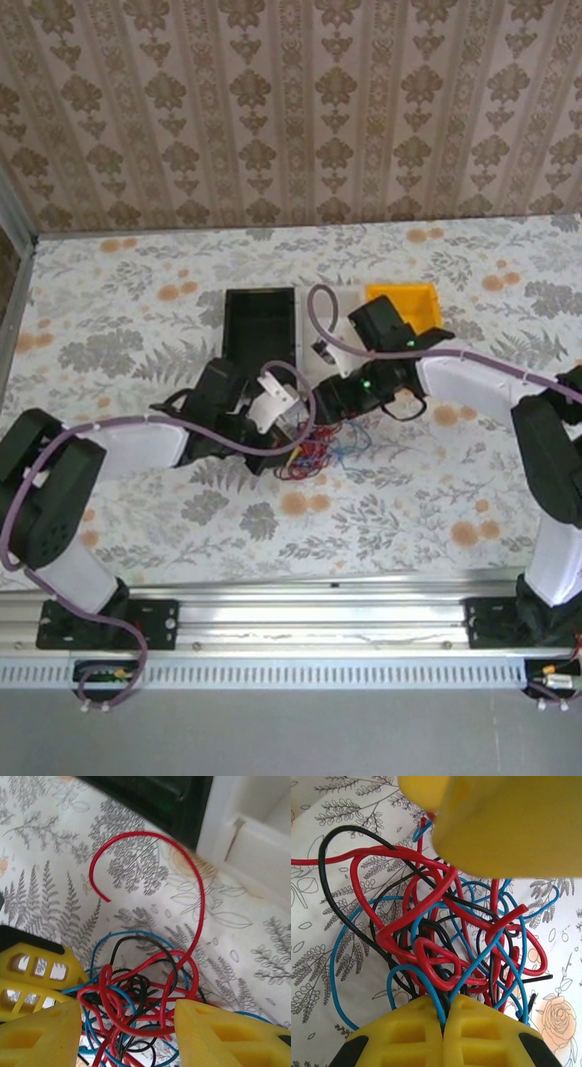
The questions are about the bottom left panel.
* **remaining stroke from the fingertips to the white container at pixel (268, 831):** 2.5 cm
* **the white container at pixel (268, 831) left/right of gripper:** right
